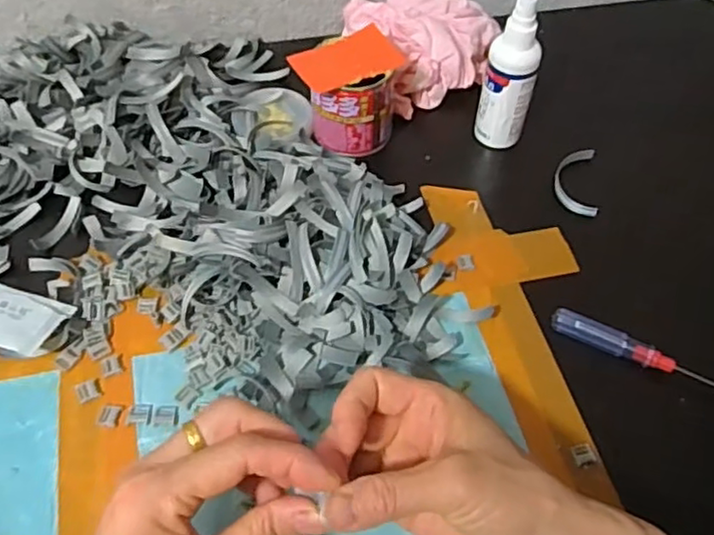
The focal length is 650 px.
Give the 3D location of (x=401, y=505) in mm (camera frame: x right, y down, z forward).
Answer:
(20, 103, 284)

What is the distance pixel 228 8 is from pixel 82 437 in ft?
1.272

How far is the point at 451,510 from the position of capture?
28.1 cm

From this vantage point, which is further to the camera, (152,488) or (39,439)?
(39,439)

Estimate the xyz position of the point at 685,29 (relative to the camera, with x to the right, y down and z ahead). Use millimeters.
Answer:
(338, -245, 642)

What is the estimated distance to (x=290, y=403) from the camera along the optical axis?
0.402 metres

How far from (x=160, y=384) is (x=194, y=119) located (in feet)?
0.715

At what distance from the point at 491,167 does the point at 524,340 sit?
0.610 feet

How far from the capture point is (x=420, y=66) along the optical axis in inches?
21.45

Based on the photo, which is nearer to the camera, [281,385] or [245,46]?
[281,385]

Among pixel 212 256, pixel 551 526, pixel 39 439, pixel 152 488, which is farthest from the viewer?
pixel 212 256

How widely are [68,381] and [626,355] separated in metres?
0.353

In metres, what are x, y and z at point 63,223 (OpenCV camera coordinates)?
(-0.212, -0.032, 0.488)

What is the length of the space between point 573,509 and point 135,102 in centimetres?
42.7

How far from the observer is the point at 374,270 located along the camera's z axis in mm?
438

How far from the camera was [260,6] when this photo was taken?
0.595 metres

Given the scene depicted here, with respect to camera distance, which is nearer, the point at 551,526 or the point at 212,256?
the point at 551,526

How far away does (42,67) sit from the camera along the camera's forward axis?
0.532 metres

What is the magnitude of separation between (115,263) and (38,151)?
0.126 m

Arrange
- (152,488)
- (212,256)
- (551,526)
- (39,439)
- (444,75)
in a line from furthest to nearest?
(444,75), (212,256), (39,439), (551,526), (152,488)

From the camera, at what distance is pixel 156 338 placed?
432mm

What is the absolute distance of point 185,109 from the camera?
528mm

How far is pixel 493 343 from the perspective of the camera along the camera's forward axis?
435 millimetres
